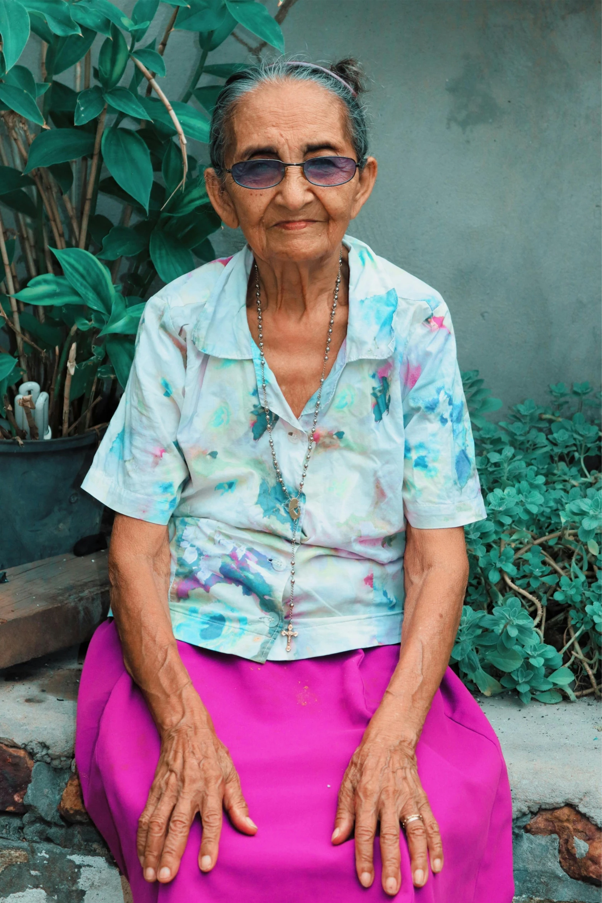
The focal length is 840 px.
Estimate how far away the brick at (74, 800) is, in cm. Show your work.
Edges: (71, 773), (85, 823)
Actual span ≈ 12.8 cm
Span in the image = √((85 − 71)² + (823 − 773)²) = 52 px
Distance from the camera = focal length × actual span ÷ span in the image = 840 × 12.8 ÷ 52 = 206.8 cm
